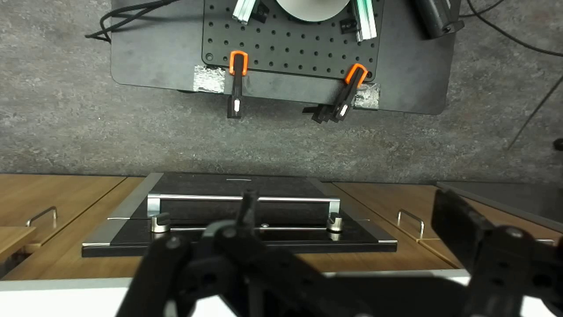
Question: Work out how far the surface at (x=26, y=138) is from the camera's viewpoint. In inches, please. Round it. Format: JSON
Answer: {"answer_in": 48}

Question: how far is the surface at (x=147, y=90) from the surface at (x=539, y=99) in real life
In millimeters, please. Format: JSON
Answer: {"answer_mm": 1682}

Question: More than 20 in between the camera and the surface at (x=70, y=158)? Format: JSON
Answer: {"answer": true}

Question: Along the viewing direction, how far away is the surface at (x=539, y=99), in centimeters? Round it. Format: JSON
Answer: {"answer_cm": 145}

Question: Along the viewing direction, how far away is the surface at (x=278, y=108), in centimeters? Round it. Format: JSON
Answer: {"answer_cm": 132}

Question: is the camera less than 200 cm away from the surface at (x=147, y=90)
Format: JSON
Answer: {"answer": true}

